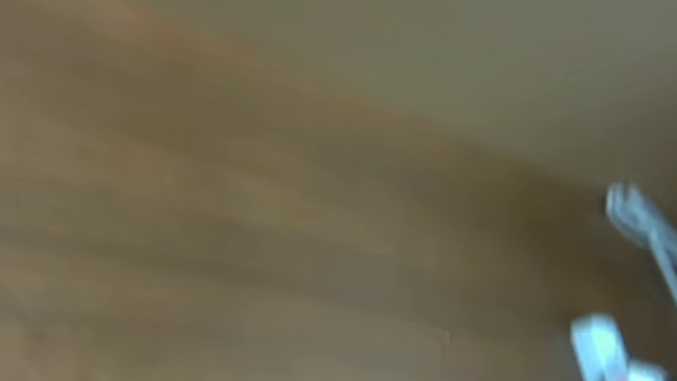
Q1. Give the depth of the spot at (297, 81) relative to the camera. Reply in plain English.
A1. From where the picture was taken, the spot at (297, 81) is about 52.3 cm away.

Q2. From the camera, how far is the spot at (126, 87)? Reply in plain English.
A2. The camera is separated from the spot at (126, 87) by 39.5 cm.

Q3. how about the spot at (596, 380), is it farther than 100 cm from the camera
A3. No.

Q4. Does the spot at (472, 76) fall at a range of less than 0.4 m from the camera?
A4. No.

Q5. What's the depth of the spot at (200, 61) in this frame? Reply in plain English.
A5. The camera sees the spot at (200, 61) at a depth of 45.6 cm.

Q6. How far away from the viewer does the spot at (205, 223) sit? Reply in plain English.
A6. The depth of the spot at (205, 223) is 38.0 cm.

